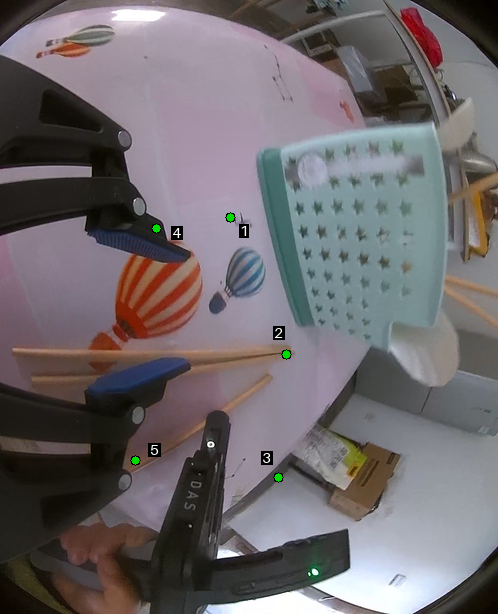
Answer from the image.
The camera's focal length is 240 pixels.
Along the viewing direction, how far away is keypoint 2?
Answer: 0.250 m
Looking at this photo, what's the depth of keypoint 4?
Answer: 0.087 m
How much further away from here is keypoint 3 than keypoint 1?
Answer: 1.287 m
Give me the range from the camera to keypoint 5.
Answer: 0.149 m
